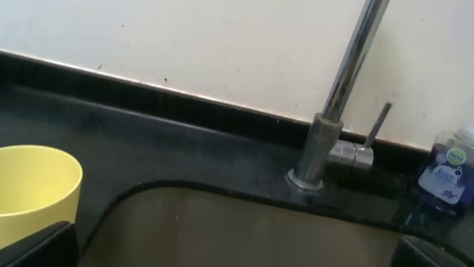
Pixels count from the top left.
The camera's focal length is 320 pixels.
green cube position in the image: Not in the image
